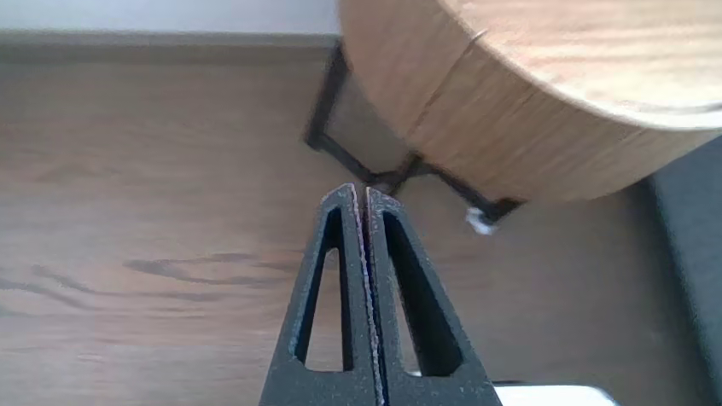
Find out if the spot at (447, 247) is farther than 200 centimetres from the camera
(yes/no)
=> no
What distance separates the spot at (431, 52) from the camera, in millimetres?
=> 481 millimetres
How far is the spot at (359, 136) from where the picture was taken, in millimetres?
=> 1064 millimetres
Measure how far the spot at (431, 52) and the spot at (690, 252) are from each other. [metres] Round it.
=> 0.73 metres
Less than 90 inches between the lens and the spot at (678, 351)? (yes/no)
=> yes
